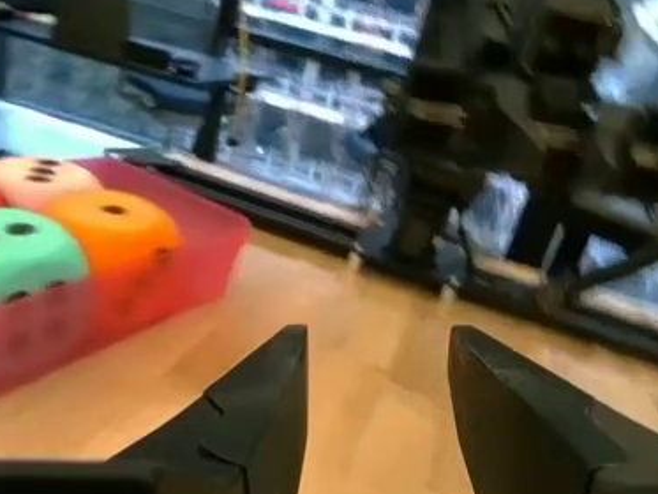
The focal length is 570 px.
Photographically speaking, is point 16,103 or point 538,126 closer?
point 538,126

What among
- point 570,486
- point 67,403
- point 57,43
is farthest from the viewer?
point 57,43

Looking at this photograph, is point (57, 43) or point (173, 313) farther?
point (57, 43)

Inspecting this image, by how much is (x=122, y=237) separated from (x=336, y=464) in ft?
0.71

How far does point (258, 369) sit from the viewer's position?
0.08 metres

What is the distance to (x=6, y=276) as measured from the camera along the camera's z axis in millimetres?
325

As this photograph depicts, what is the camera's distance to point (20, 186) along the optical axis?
1.384ft

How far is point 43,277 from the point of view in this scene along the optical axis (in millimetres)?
348

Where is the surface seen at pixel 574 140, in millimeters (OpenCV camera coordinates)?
(157, -69, 369)

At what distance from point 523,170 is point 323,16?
2.44 metres

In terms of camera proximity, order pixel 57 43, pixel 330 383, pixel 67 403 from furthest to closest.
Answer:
pixel 57 43, pixel 330 383, pixel 67 403

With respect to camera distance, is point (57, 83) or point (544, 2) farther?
point (57, 83)

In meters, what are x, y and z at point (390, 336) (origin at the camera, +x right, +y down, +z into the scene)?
(0.059, 0.086, 0.553)

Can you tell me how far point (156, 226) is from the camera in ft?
1.42

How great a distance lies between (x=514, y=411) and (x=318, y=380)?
0.39 metres

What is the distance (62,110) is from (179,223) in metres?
3.06

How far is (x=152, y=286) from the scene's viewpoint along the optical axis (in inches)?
16.94

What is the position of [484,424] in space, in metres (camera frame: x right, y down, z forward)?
(0.024, 0.027, 0.087)

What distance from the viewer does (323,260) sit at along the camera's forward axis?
664mm

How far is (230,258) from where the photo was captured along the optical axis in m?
0.51

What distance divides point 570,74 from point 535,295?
0.34 m

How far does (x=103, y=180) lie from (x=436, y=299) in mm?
380

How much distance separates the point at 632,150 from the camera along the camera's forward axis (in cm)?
36.3
